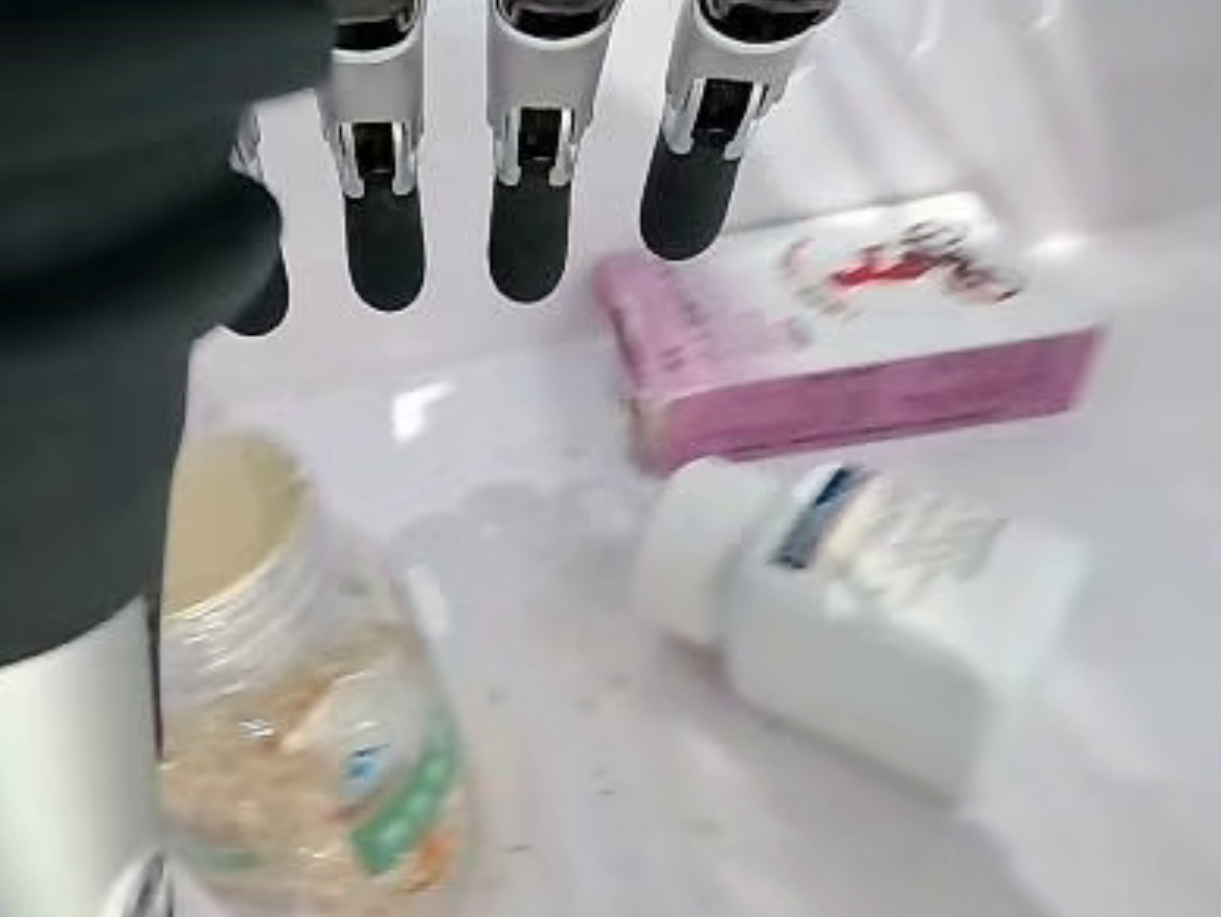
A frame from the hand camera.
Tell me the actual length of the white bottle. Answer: Probably 7.1 centimetres.
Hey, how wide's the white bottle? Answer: That'd be about 4.6 centimetres.
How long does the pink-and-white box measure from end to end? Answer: Best guess, 10.9 centimetres.
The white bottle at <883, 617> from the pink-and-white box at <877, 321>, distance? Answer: approx 10.8 centimetres
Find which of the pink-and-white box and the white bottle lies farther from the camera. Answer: My answer is the pink-and-white box.
